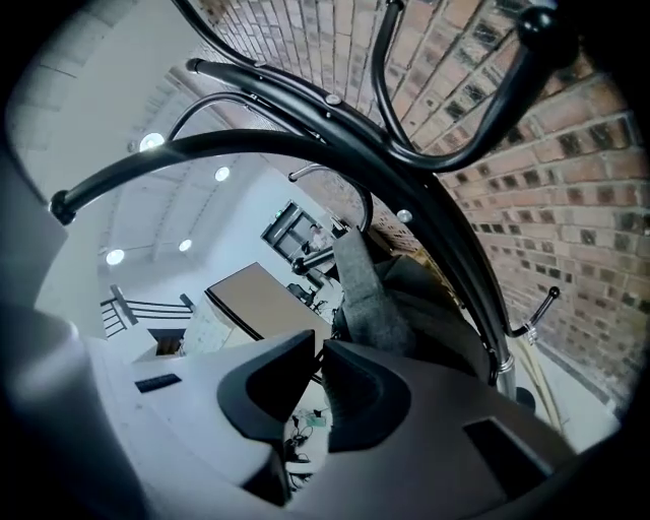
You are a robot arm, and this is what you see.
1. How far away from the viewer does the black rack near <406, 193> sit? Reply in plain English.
The camera is 0.11 m from the black rack near <406, 193>.
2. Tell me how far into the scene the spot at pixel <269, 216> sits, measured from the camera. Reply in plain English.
It's 5.11 m away.
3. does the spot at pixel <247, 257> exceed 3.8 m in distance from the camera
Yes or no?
yes
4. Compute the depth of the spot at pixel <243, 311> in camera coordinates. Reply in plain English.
That's 1.27 m.
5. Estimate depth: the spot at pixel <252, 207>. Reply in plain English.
Maybe 5.00 m.
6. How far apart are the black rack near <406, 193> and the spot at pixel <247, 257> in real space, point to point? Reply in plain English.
6.00 m or so.
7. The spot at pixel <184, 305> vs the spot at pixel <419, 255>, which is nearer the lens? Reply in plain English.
The spot at pixel <419, 255>, it seems.
